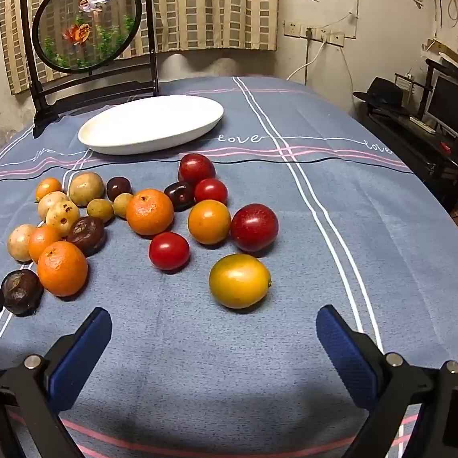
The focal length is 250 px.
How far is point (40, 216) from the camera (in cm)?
23.5
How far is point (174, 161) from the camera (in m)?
0.315
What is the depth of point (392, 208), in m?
0.237
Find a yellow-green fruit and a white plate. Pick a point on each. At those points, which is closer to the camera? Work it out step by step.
Yellow-green fruit: at (239, 279), depth ≈ 15.5 cm
White plate: at (152, 123), depth ≈ 41.4 cm
Comparison: 15.5 < 41.4
Closer: yellow-green fruit
